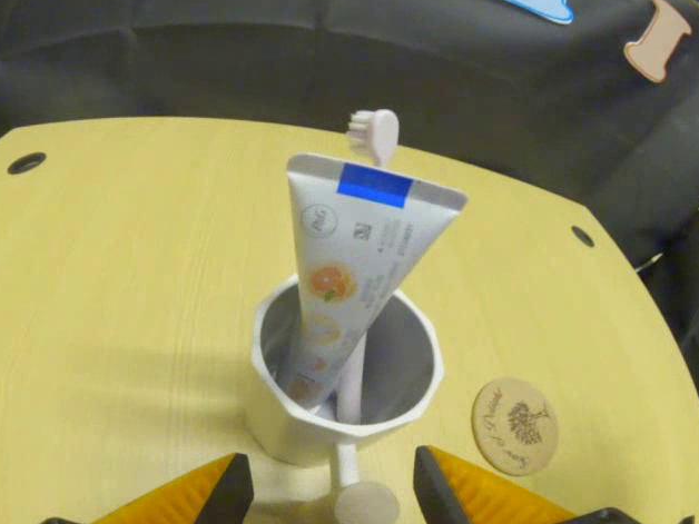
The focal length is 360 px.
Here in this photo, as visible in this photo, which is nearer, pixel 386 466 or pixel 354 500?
pixel 354 500

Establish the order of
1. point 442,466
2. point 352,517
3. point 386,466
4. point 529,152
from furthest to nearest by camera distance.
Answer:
point 529,152 > point 386,466 > point 442,466 > point 352,517

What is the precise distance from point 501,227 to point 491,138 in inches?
8.33

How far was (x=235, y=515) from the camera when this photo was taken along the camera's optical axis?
0.099 meters

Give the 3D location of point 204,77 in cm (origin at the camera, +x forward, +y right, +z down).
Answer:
(45.6, -21.7, -33.9)

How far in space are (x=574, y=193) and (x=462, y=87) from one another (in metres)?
0.363

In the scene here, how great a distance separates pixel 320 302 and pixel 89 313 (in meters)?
0.218

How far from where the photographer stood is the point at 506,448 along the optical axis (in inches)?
8.78

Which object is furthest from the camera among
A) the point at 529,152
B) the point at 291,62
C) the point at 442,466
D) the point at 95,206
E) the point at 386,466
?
the point at 529,152

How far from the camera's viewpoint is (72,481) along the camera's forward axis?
122 millimetres

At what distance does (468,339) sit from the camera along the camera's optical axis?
30.1cm

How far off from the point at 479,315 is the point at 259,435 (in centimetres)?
24.4

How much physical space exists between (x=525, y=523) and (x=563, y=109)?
2.224 ft

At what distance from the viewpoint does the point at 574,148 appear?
559mm

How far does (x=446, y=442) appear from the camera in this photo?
220mm

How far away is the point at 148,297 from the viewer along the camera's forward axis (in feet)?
0.785

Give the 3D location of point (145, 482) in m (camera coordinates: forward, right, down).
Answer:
(0.142, -0.118, 0.140)

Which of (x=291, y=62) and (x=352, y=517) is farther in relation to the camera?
(x=291, y=62)

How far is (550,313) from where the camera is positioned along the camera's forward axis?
37.1 centimetres

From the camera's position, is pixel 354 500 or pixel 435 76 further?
pixel 435 76

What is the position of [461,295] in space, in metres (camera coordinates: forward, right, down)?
(0.342, 0.112, 0.036)

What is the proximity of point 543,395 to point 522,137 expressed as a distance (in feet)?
1.648

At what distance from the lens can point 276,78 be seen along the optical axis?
0.474 m
